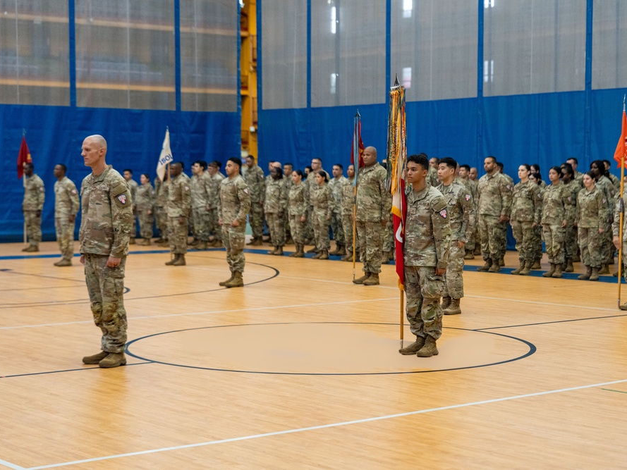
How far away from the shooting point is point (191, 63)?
1081 inches

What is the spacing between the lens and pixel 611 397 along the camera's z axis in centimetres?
698

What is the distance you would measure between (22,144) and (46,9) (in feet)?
13.1

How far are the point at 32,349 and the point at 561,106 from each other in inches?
574

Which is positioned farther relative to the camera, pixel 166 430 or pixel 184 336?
pixel 184 336

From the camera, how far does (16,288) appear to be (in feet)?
47.2

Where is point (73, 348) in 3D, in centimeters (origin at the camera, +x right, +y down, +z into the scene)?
(-234, 111, 914)

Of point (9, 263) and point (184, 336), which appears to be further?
point (9, 263)

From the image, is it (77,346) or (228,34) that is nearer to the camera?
(77,346)

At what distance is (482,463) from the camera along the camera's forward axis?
5.33 m

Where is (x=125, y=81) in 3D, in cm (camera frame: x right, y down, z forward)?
(-528, -431, 2621)

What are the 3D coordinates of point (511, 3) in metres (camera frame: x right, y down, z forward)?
(4.56, -5.33, 21.37)

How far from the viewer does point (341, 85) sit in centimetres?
2534

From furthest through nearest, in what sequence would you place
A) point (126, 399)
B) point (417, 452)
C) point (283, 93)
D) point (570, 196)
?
point (283, 93)
point (570, 196)
point (126, 399)
point (417, 452)

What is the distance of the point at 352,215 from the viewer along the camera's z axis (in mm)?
19054

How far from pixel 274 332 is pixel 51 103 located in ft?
55.4

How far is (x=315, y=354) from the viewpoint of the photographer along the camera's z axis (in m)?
8.78

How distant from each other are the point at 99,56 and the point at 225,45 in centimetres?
411

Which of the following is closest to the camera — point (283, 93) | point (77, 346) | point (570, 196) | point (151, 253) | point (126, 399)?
point (126, 399)

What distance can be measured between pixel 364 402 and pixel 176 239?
38.2 feet

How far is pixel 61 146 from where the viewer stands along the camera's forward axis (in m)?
25.0

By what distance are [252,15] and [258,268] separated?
1366 cm

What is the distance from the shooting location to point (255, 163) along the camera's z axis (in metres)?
27.0
